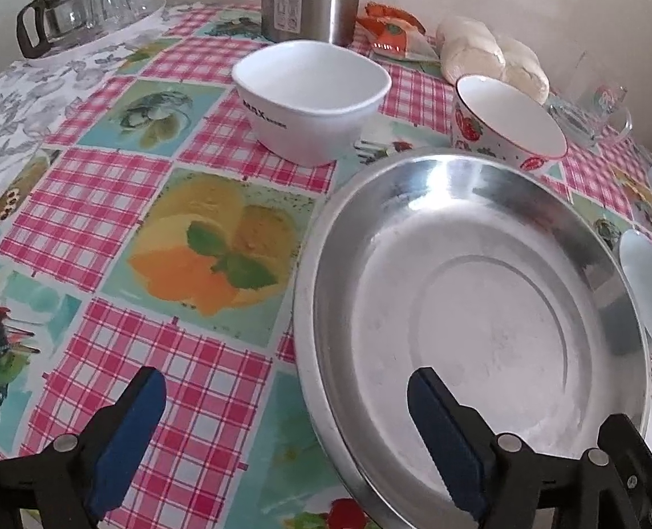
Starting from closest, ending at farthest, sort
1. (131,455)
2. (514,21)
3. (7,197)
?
(131,455)
(7,197)
(514,21)

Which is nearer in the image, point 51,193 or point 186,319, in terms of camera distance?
point 186,319

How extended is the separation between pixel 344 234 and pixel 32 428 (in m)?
0.210

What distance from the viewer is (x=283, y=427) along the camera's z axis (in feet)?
0.545

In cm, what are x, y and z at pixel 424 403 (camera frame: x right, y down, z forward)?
(3.0, 4.0, 9.4)

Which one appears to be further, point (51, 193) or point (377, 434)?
point (51, 193)

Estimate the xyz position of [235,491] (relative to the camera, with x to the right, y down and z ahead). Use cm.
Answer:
(-4.2, 11.2, 14.3)

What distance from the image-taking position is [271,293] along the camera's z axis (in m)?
0.207

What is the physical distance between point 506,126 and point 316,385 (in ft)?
1.012

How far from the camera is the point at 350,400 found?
0.485ft

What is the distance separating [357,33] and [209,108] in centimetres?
28.2

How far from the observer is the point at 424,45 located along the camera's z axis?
37.1 cm

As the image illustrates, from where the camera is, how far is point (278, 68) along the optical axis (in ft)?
0.871

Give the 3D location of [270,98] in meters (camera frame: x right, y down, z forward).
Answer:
(-0.034, -0.109, 0.208)

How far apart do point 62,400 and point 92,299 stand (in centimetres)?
6.9

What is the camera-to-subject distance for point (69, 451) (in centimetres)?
5.5

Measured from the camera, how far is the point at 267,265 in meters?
0.217

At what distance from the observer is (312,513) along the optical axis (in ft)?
0.467

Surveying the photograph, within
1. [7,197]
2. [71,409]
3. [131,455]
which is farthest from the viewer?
[7,197]

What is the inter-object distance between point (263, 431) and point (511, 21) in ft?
2.213

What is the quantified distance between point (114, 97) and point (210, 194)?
20.5 centimetres

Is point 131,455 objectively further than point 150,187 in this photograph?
No

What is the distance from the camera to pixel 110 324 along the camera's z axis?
180 mm
